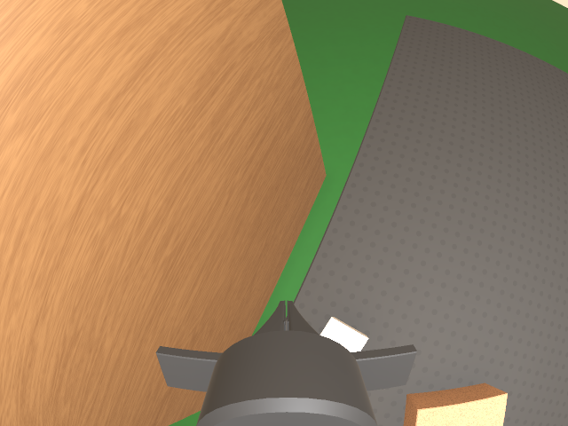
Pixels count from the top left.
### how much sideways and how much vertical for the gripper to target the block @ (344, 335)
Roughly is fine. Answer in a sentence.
You point straight at the block @ (344, 335) after moving 51 mm to the right and 59 mm down.

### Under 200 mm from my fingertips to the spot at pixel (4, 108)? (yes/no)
no

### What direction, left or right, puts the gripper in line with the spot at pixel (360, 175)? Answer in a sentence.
To bring the tool in line with the spot at pixel (360, 175), nudge it right.

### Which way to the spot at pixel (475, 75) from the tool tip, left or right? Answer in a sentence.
To center on the spot at pixel (475, 75), the arm must translate right.

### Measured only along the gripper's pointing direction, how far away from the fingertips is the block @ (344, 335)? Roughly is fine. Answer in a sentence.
The gripper's remaining advance to be level with the block @ (344, 335) is 50 mm.

